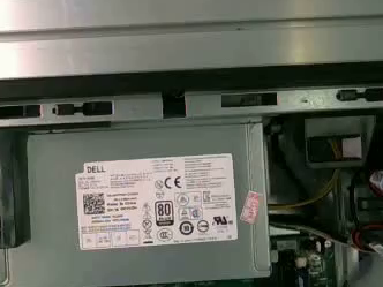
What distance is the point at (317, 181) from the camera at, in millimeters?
384 mm
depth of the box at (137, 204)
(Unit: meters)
0.22 m
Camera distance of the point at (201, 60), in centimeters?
39 cm
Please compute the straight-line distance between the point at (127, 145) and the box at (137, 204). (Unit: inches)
1 in
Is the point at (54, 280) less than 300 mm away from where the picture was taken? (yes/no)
Yes
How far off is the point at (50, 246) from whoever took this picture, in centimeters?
21 cm
